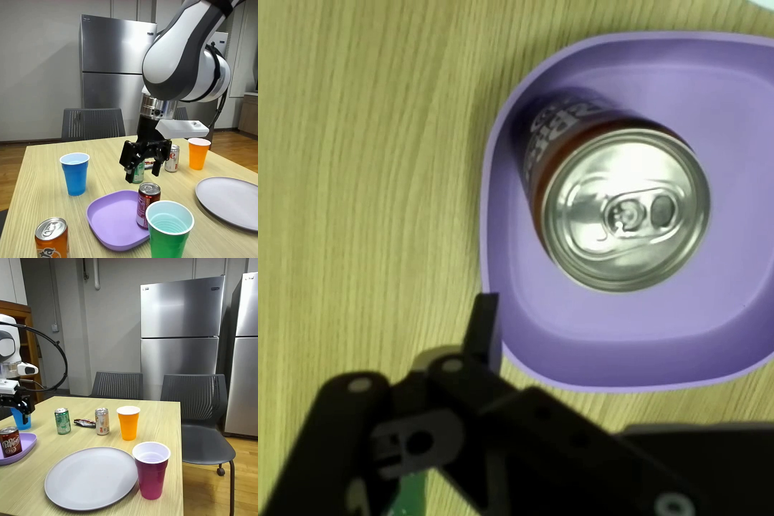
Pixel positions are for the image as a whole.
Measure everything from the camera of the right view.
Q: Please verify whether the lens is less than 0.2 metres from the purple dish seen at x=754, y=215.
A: nope
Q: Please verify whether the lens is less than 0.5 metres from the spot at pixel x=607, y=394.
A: yep
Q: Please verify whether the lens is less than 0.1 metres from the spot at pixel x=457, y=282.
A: nope
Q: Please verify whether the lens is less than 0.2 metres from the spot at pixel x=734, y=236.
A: nope
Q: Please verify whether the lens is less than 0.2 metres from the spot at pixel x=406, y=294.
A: nope
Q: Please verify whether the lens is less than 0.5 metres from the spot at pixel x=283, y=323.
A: yep
